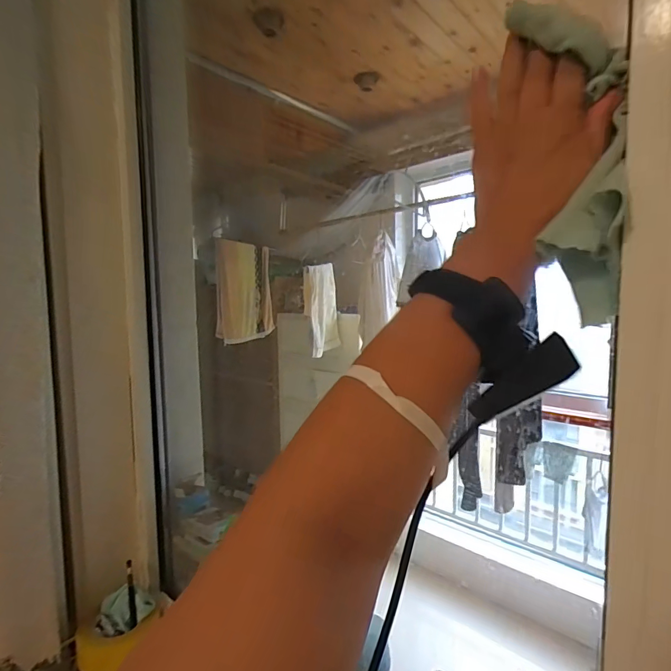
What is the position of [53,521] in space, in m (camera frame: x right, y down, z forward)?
(-0.468, 0.308, 0.676)

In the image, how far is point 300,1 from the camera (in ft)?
4.644

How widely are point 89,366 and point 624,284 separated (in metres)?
0.838

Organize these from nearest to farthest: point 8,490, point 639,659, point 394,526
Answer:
point 394,526
point 639,659
point 8,490

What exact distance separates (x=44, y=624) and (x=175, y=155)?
0.867m

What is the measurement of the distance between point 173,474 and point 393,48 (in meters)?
1.773

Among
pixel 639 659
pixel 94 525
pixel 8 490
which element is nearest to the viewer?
pixel 639 659

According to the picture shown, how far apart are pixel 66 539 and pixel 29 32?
85.5 centimetres

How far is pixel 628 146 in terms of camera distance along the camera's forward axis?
24.6 cm

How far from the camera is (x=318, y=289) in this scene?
208.2 centimetres

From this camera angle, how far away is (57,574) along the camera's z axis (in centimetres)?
67.9

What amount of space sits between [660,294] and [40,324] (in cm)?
84.2

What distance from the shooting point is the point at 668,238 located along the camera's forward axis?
23.5 cm

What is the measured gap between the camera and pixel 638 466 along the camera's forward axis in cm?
25.2

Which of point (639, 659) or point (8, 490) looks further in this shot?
point (8, 490)

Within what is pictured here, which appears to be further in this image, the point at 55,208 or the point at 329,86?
the point at 329,86

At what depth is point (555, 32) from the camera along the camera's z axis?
0.262m

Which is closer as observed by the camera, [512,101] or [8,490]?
[512,101]

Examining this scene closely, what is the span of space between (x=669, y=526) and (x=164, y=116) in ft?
3.147

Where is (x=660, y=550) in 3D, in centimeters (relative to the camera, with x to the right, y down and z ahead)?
(19.8, 13.1, 24.9)

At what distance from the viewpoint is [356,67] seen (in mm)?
1792

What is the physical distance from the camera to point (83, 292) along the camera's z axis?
0.777m

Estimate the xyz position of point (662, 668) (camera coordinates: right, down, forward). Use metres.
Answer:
(0.200, 0.204, 0.250)
